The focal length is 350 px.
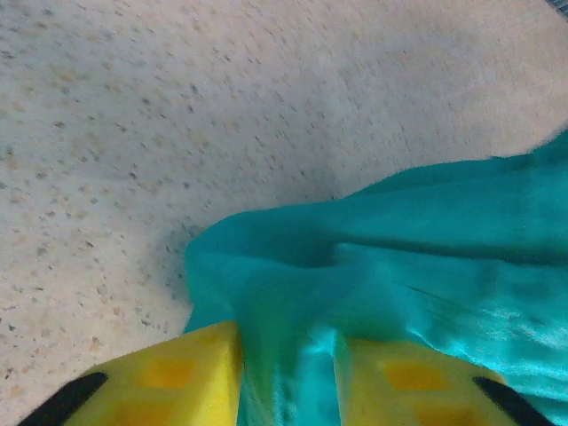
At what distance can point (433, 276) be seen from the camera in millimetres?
92

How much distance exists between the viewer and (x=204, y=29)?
0.622 ft

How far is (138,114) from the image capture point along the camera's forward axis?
6.53 inches

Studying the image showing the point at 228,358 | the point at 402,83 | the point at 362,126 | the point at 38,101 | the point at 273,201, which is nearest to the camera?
the point at 228,358

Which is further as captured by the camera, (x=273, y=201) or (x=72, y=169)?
(x=273, y=201)

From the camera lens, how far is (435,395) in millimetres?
58

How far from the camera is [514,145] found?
1.244 feet

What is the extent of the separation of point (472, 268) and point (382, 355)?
3.9cm

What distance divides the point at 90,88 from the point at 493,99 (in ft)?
1.252

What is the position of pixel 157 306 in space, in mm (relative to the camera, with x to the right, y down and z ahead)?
(-59, 44, 162)

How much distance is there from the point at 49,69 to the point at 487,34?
0.417 meters

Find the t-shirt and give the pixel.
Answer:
(399,257)

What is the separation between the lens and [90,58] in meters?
0.157

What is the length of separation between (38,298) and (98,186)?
0.051 metres

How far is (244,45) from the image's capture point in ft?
0.666

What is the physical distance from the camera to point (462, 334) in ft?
0.285

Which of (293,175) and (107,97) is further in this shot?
(293,175)

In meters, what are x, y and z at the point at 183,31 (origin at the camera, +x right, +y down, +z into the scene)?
(-0.054, -0.096, 0.183)
